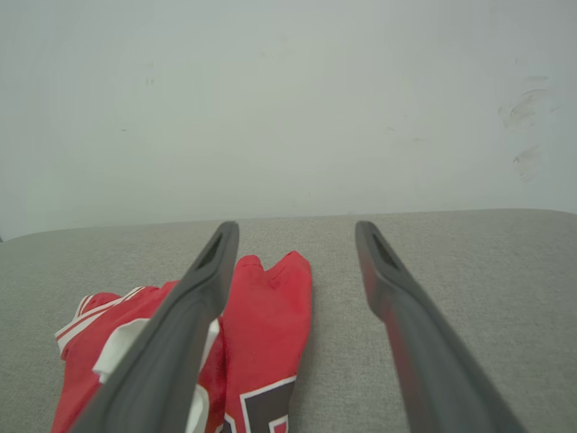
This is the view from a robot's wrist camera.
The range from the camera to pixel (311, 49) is 0.544 metres.
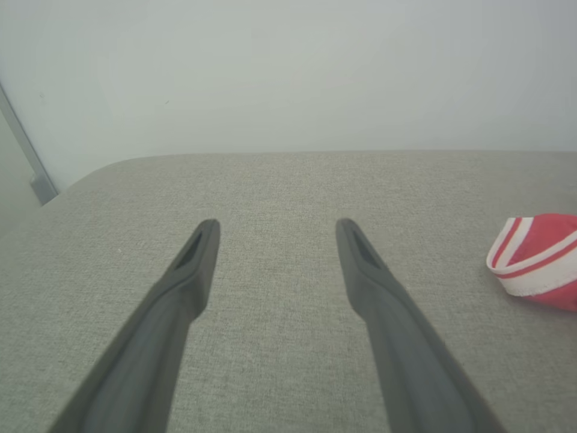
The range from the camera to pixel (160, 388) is 0.061 metres.
